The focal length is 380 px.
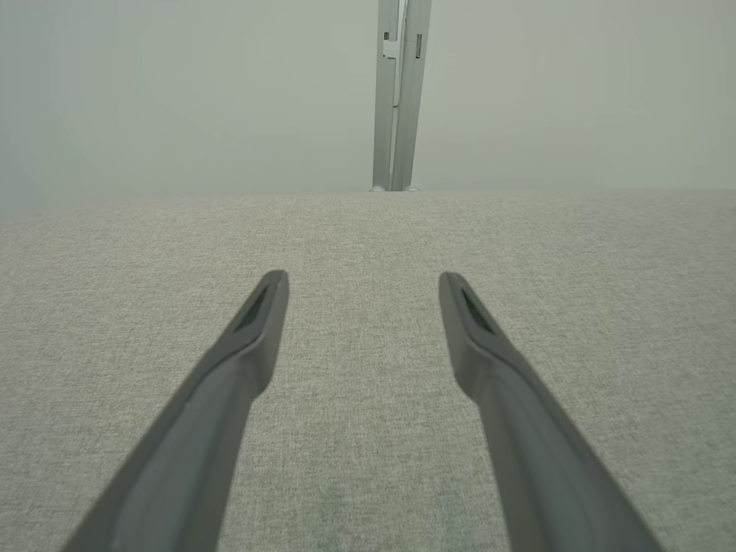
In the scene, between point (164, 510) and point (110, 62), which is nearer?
point (164, 510)

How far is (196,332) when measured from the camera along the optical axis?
22.5 cm

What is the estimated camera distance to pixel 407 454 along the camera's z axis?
0.174 meters

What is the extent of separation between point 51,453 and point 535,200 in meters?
0.446

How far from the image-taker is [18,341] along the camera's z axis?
21.6 centimetres

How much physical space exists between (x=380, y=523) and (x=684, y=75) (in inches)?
36.36

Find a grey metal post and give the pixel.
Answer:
[407,92]

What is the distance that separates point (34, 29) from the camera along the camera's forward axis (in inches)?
19.87

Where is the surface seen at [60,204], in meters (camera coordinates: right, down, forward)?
(-0.593, -0.137, 0.670)

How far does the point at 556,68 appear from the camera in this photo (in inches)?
25.60

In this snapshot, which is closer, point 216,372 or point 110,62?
point 216,372

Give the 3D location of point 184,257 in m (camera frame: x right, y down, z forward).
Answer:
(-0.147, -0.015, 0.290)

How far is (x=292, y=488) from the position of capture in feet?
0.528

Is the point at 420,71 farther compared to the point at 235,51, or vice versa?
the point at 420,71

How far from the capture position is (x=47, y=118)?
1.905ft

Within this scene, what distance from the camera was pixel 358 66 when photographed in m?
0.608

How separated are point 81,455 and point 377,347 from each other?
0.510 ft

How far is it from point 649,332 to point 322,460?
21.4 cm
